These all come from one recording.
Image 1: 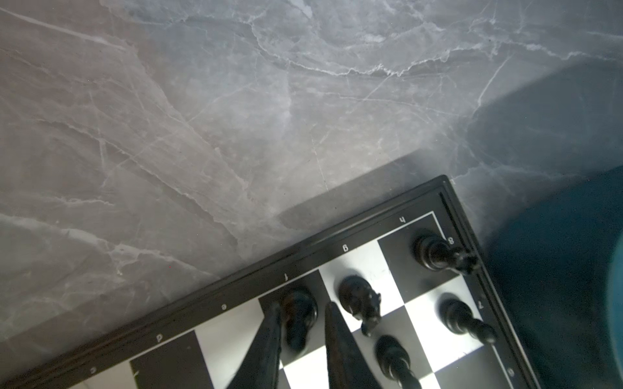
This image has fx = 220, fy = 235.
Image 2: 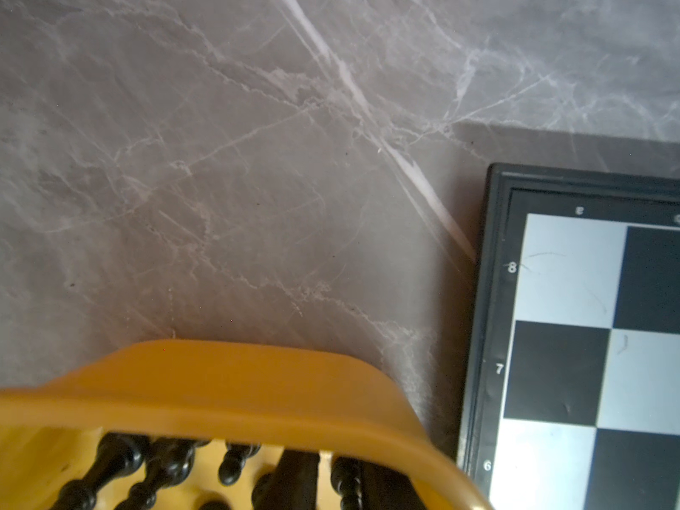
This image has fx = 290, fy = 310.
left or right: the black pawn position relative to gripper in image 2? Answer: left
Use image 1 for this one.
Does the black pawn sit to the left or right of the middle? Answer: right
